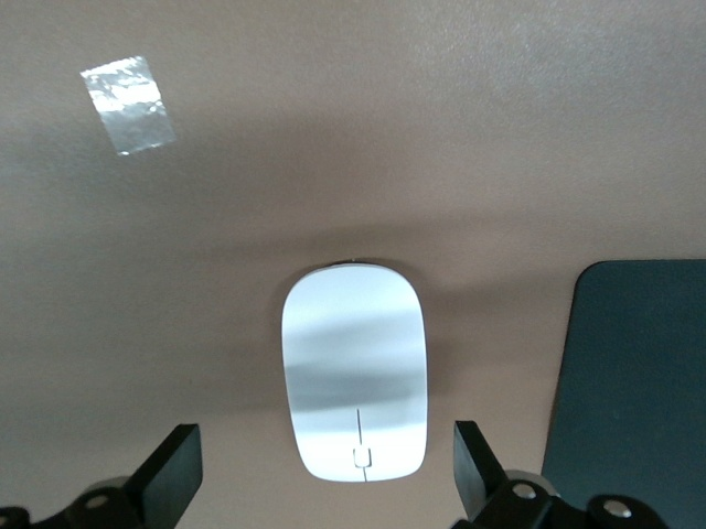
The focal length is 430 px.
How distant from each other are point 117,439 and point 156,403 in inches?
1.21

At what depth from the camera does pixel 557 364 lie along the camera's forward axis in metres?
0.20

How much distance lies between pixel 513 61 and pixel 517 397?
0.480ft

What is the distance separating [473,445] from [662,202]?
0.12m

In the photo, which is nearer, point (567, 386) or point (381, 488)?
point (567, 386)

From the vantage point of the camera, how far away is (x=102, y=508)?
101 millimetres

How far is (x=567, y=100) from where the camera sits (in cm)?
15.5

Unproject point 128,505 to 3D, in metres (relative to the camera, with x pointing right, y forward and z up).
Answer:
(-0.055, 0.103, -0.057)

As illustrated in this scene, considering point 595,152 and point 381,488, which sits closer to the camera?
point 595,152

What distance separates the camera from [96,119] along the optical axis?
15.5 centimetres

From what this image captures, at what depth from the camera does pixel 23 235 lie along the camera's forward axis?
0.17 meters

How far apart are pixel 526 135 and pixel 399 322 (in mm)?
87

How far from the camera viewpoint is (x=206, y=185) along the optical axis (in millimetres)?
164

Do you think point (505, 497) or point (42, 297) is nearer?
point (505, 497)

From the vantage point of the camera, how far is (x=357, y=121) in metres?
0.16

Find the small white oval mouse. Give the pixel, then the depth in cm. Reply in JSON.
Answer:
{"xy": [354, 375], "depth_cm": 18.3}

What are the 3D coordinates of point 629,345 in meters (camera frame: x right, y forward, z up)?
(0.124, 0.193, -0.035)

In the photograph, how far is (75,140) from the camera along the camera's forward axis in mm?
157
